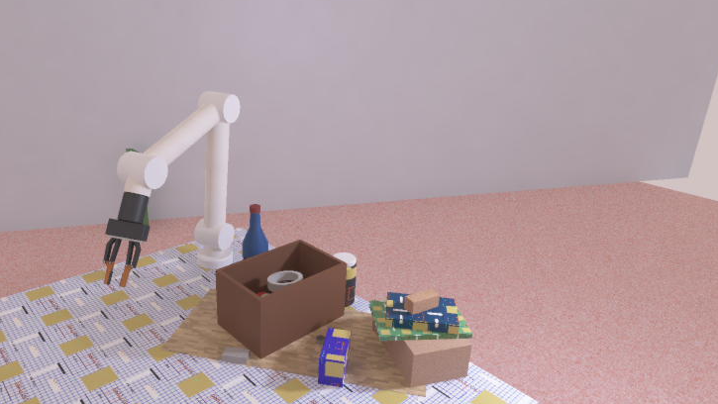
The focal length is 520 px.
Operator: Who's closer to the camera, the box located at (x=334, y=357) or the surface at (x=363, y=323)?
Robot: box located at (x=334, y=357)
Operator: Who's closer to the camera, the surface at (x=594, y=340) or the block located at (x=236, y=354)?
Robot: block located at (x=236, y=354)
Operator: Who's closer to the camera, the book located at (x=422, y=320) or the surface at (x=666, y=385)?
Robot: book located at (x=422, y=320)
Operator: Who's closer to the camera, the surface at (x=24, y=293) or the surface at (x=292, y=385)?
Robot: surface at (x=292, y=385)
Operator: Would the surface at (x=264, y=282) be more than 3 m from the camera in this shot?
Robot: nope
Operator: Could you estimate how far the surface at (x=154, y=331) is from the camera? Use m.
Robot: 1.38
